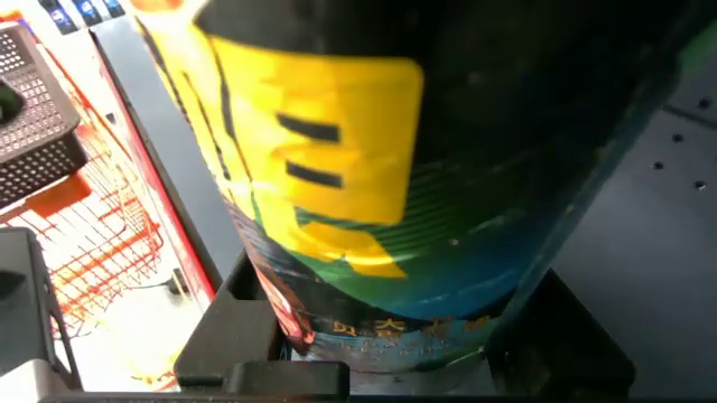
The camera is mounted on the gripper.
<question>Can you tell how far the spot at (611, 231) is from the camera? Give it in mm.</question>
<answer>263</answer>
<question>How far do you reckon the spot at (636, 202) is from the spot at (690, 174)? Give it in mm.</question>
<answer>36</answer>
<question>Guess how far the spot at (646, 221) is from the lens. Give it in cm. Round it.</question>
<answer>26</answer>
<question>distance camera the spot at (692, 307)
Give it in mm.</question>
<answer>222</answer>
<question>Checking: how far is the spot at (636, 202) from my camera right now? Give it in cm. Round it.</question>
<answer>27</answer>
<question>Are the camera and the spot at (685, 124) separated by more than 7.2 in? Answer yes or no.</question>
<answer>yes</answer>
